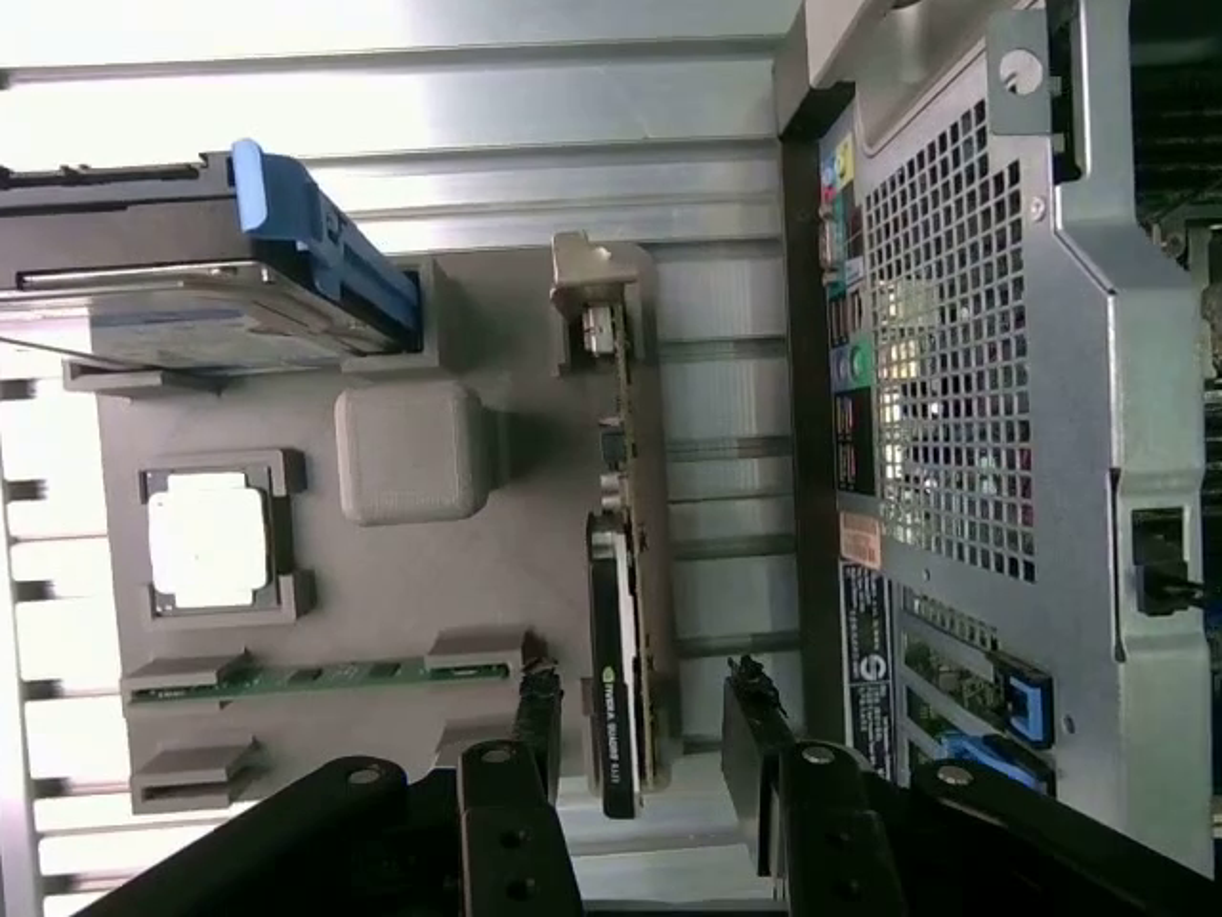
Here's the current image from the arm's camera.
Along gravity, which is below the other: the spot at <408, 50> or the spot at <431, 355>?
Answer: The spot at <408, 50>
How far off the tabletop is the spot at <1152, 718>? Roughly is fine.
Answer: 17 cm
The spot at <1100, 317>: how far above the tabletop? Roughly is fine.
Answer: 17 cm
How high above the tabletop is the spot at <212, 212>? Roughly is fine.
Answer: 16 cm
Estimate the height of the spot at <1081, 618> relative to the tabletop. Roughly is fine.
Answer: 16 cm
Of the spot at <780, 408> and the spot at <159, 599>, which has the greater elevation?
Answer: The spot at <159, 599>
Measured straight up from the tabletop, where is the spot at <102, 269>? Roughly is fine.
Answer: 16 cm
